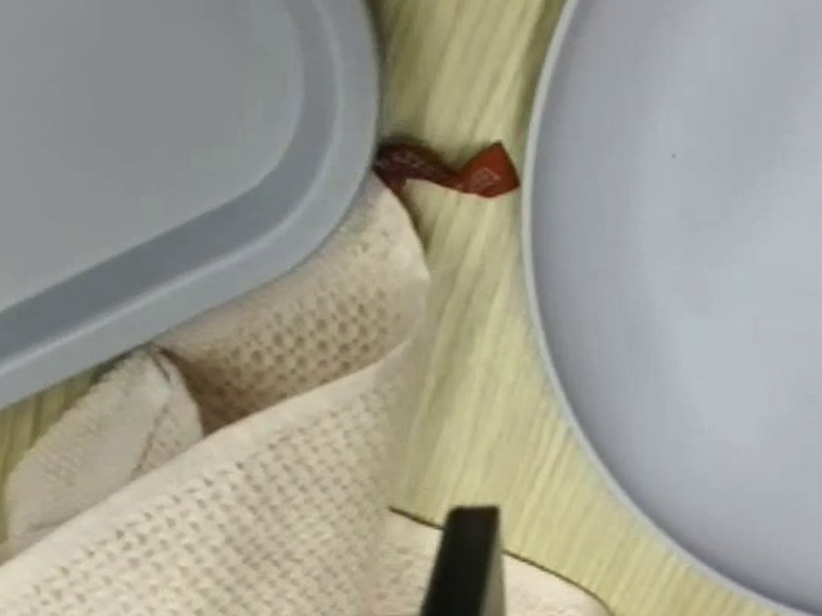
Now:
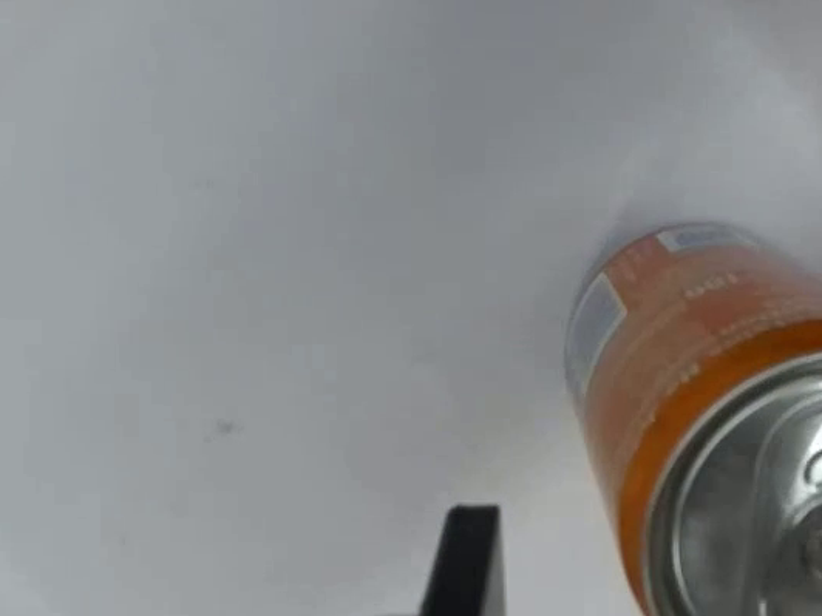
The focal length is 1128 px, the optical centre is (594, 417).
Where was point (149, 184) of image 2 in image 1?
[794, 115]
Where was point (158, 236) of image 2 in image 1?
[807, 154]
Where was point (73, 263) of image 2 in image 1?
[745, 196]
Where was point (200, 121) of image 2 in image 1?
out of view
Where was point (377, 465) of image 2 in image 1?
out of view
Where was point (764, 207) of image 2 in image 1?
out of view
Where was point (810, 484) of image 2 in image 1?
out of view
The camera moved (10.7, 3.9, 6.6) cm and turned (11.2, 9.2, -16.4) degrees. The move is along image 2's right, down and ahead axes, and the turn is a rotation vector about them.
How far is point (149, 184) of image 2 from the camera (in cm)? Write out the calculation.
In image 1: (794, 115)
Lens distortion: small
Without the rotation = (794, 115) rotated by (-11.2, -9.2, 16.4) degrees = (652, 383)
Parallax in x = 652 - 149 = 503 px
Pixels from centre = 652 - 594 = 58 px
Depth = (focal length * move right - pixels from centre * move ahead) / parallax = (1128 * 10.7 - 58 * 6.6) / 503 = (12069.6 - 382.8) / 503 = 11686.8 / 503 = 23.2 cm
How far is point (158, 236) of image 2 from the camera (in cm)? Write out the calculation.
In image 1: (807, 154)
Lens distortion: small
Without the rotation = (807, 154) rotated by (-11.2, -9.2, 16.4) degrees = (655, 422)
Parallax in x = 655 - 158 = 497 px
Pixels from centre = 655 - 594 = 61 px
Depth = (focal length * move right - pixels from centre * move ahead) / parallax = (1128 * 10.7 - 61 * 6.6) / 497 = (12069.6 - 402.6) / 497 = 11667 / 497 = 23.5 cm
